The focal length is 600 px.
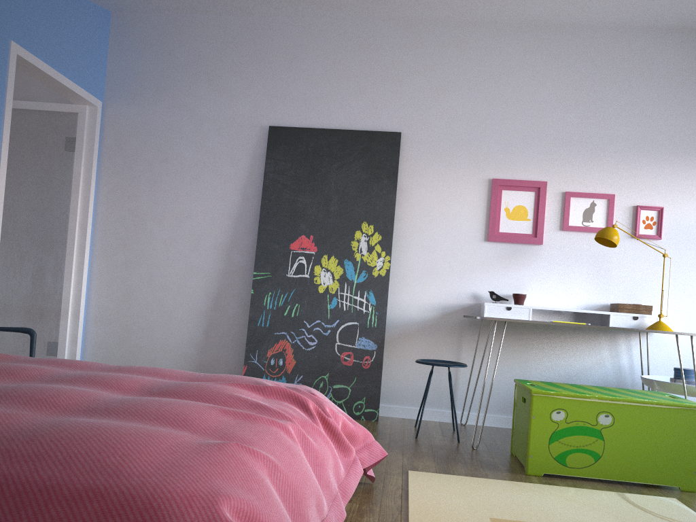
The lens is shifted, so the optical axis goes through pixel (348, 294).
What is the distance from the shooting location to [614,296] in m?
4.12

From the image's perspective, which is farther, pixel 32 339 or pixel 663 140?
pixel 663 140

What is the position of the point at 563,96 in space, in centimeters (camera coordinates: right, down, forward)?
(150, -138, 419)

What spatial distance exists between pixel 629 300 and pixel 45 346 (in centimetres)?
415

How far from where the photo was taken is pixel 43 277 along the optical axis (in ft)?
14.4

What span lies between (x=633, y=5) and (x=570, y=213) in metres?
1.31

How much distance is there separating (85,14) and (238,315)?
2.35 meters

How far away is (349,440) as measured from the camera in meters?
2.18

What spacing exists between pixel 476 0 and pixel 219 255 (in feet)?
7.91

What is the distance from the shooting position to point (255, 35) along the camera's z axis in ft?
14.5

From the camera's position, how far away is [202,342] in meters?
4.39

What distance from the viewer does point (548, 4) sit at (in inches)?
146

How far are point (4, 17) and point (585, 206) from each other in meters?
3.78

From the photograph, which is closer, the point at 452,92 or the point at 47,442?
the point at 47,442

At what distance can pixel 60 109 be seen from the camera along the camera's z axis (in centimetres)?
441

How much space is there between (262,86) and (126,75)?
41.4 inches

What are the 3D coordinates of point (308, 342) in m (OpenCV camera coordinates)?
(-0.27, 0.34, 4.13)

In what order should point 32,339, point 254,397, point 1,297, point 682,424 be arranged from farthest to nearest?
point 1,297 > point 32,339 > point 682,424 > point 254,397

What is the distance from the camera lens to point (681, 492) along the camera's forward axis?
2.84 m

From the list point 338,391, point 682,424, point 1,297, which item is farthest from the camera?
point 1,297

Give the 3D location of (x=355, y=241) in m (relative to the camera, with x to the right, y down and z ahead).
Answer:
(0.05, -0.37, 4.19)

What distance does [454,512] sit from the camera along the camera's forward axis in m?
2.28
